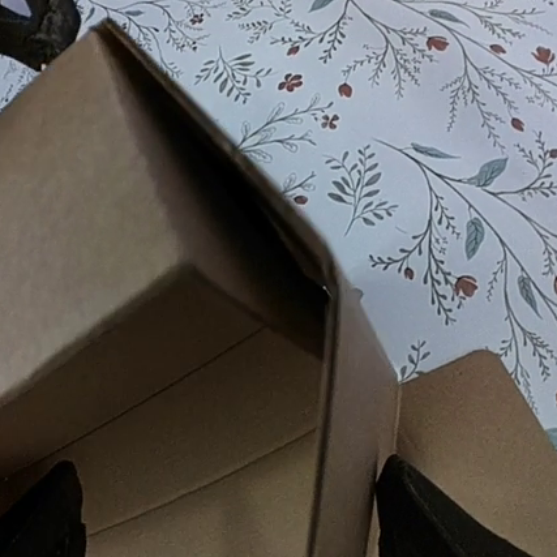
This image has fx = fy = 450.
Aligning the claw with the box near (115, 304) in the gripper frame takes 1.4 centimeters to the left and 6.0 centimeters up.
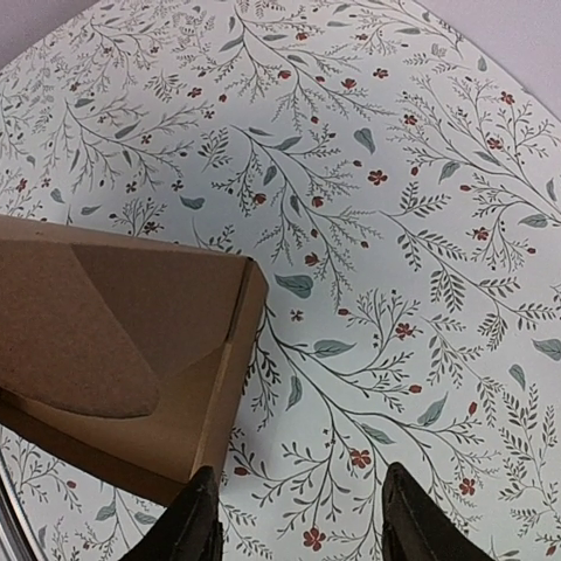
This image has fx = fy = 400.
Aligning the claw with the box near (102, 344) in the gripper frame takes 4.3 centimeters to the left and 4.1 centimeters up.
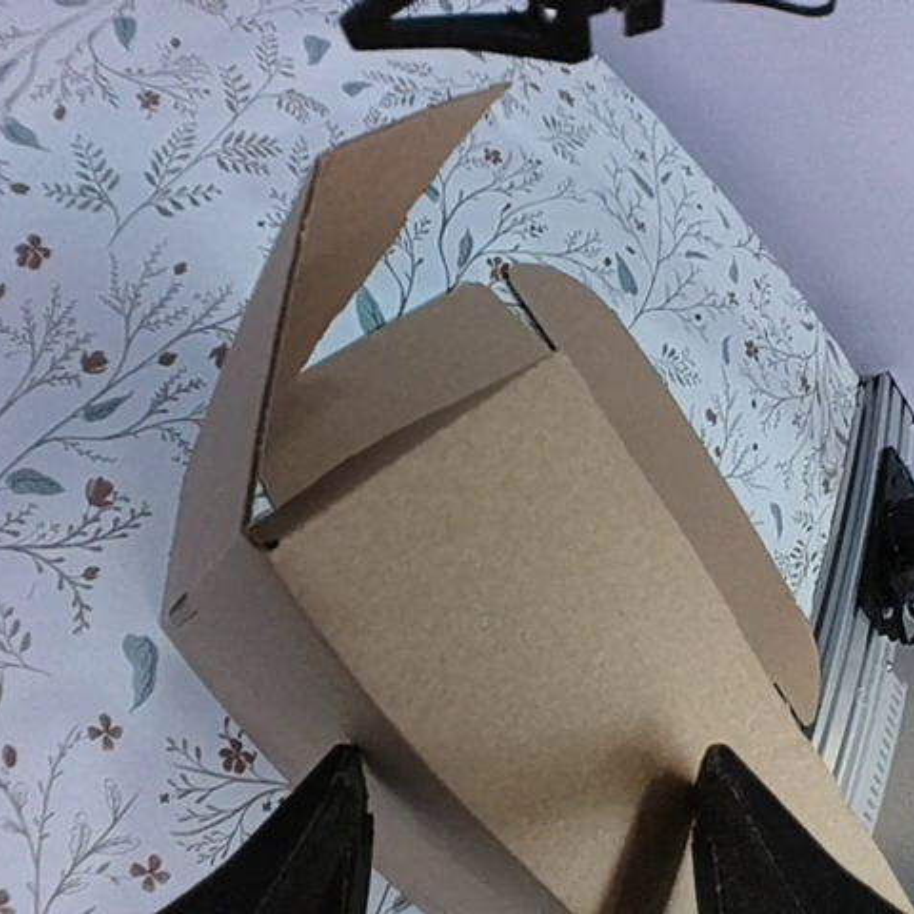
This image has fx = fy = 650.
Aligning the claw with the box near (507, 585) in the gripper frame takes 0.3 centimeters to the left and 3.4 centimeters up.
